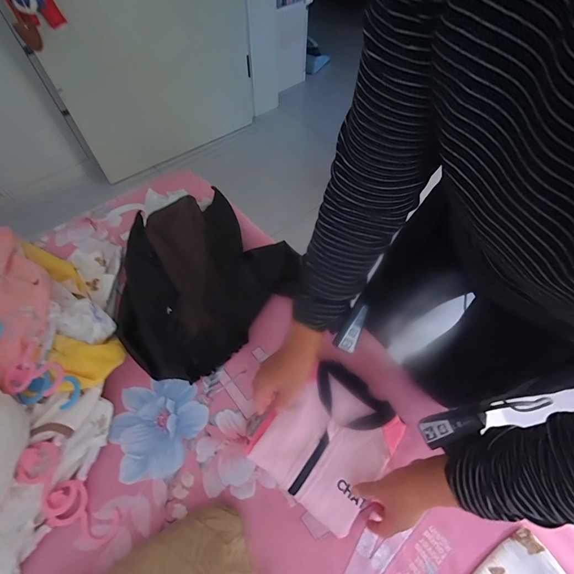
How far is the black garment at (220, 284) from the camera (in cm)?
62.1
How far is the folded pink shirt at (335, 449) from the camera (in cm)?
50.1
